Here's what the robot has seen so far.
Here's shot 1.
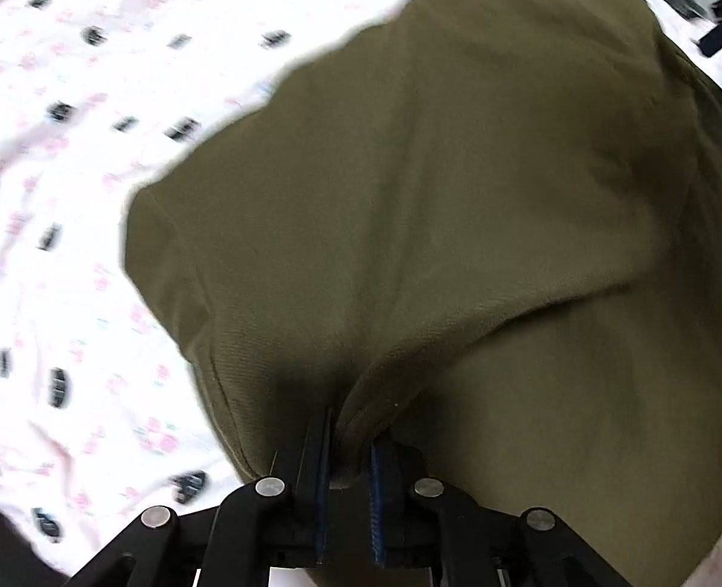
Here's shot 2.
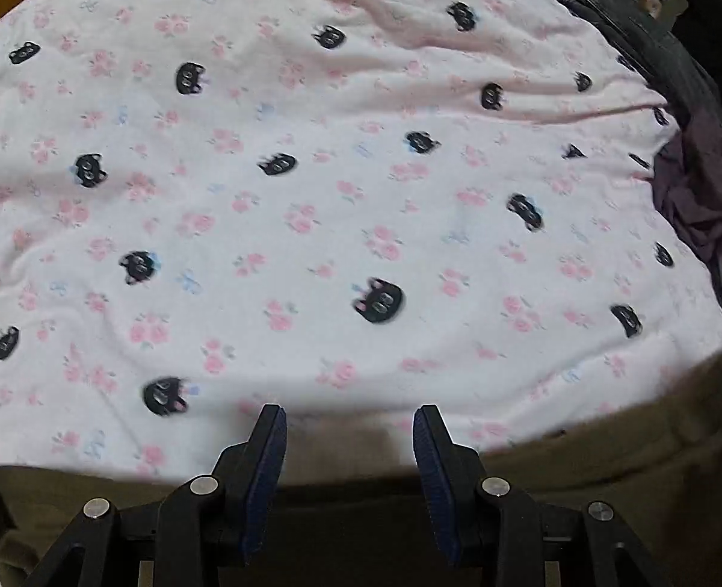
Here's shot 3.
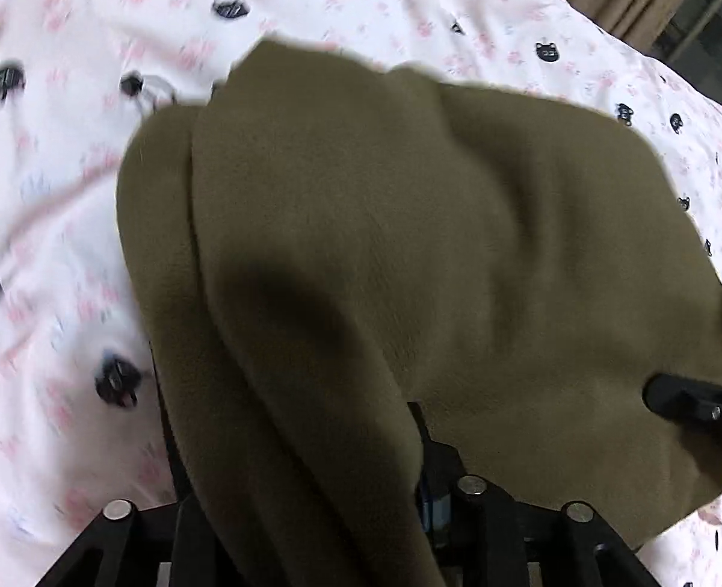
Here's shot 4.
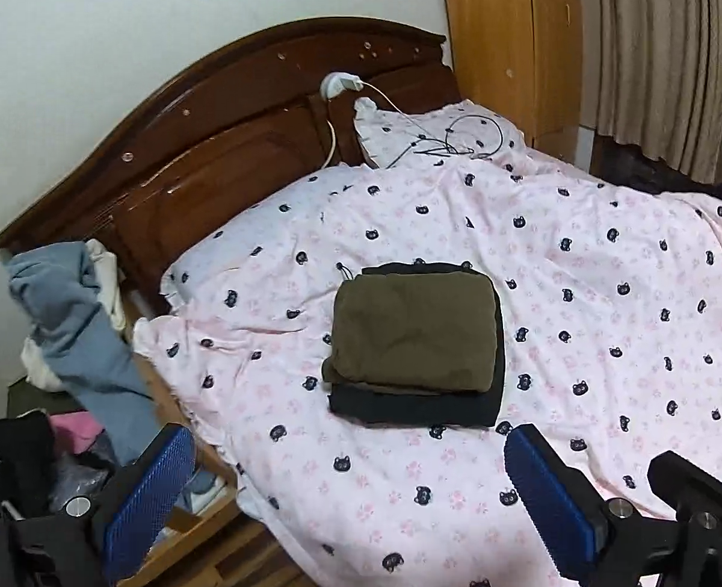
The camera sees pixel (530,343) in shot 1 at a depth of 174 mm.
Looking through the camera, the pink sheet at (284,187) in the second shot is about 290 mm away.
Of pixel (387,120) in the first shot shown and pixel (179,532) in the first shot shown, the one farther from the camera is pixel (387,120) in the first shot shown.
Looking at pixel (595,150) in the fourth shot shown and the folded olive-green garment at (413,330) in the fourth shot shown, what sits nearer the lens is the folded olive-green garment at (413,330) in the fourth shot shown.
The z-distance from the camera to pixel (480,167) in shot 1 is 184 mm.
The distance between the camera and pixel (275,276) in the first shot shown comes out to 167 mm.
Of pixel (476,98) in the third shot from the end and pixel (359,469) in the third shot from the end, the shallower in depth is pixel (359,469) in the third shot from the end.
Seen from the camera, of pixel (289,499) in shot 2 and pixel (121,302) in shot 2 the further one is pixel (121,302) in shot 2.
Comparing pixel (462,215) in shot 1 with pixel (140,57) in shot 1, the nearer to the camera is pixel (462,215) in shot 1.
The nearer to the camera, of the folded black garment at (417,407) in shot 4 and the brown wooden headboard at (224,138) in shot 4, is the folded black garment.
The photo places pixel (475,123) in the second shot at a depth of 347 mm.
